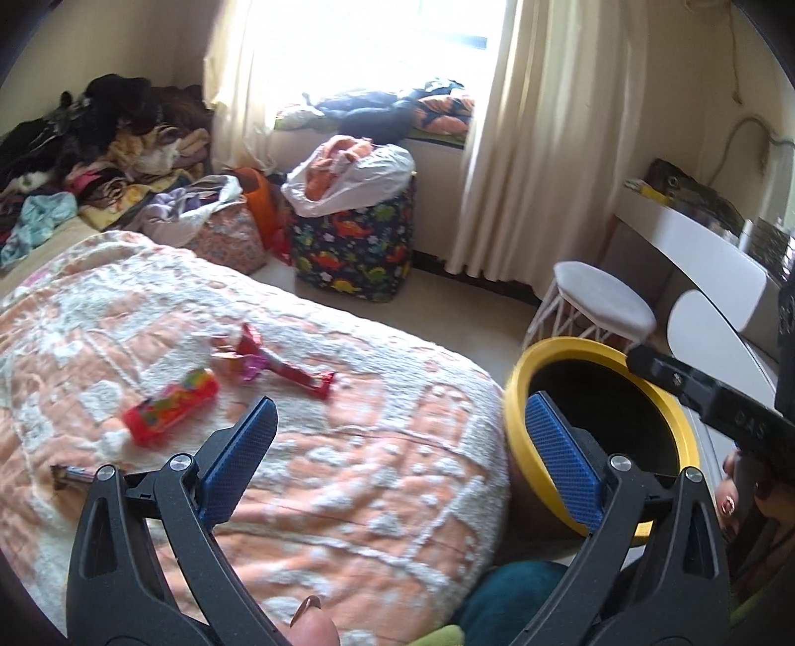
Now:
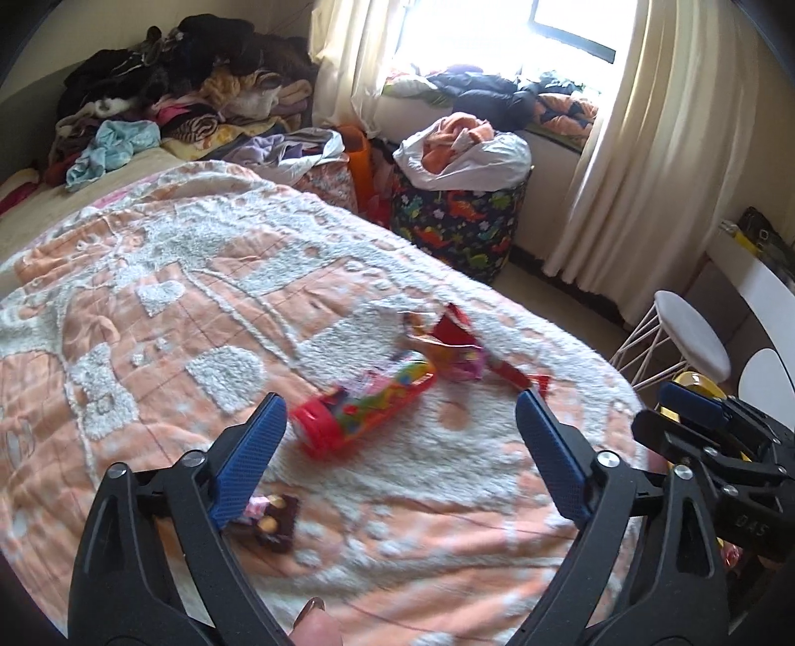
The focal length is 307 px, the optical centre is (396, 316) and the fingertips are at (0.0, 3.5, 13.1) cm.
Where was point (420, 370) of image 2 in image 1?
[202, 379]
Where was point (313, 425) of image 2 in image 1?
[131, 423]
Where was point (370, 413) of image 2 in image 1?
[165, 411]
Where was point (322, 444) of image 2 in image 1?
[137, 435]
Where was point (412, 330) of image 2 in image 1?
[216, 350]
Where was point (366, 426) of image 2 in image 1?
[163, 421]
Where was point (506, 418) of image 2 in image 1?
[286, 412]
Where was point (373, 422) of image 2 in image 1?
[169, 418]
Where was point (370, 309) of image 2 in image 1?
[190, 339]
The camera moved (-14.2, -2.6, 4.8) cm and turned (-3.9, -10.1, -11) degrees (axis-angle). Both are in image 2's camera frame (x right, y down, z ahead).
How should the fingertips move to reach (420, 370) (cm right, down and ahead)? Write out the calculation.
Match in image 1: (202, 379)
Lens distortion: too large to triangulate
Depth by eye ≈ 19.1 cm
Right of the camera = (x − centre x) × depth / focal length = (420 − 396) × 19.1 / 307 = 1.5 cm
Down from the camera = (y − centre y) × depth / focal length = (370 − 316) × 19.1 / 307 = 3.4 cm
Offset = (right, down, depth) − fingertips = (1.5, 3.4, 19.1) − (0.0, 3.5, 13.1) = (1.5, -0.1, 6.0) cm
Would closing now pinch that exact spot? no
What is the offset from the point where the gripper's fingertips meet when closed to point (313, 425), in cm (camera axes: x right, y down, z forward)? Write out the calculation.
Match in image 1: (131, 423)
Lens distortion: too large to triangulate
Depth by eye ≈ 14.8 cm
Right of the camera ≈ -4.3 cm
Down from the camera ≈ 5.7 cm
Offset = (right, down, depth) − fingertips = (-4.3, 5.7, 14.8) − (0.0, 3.5, 13.1) = (-4.3, 2.2, 1.7) cm
Would closing now pinch that exact spot? no
